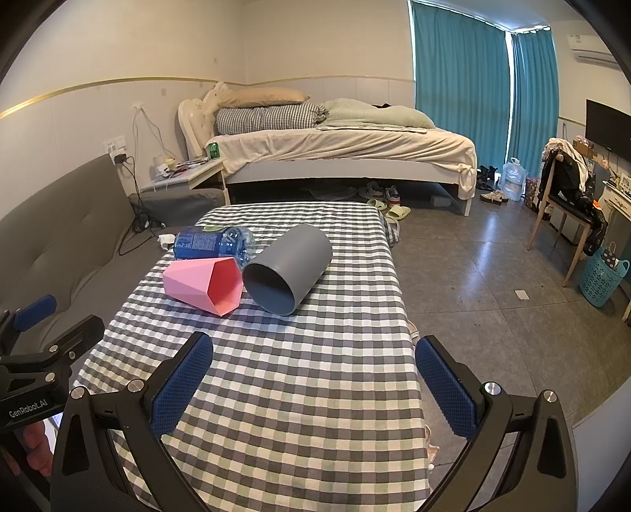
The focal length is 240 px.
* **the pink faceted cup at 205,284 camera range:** 24 cm
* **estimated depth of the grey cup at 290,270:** 24 cm
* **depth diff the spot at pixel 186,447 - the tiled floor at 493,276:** -91 cm
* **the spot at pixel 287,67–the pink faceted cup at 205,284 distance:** 322 cm
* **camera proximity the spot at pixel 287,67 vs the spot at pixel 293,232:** the spot at pixel 293,232
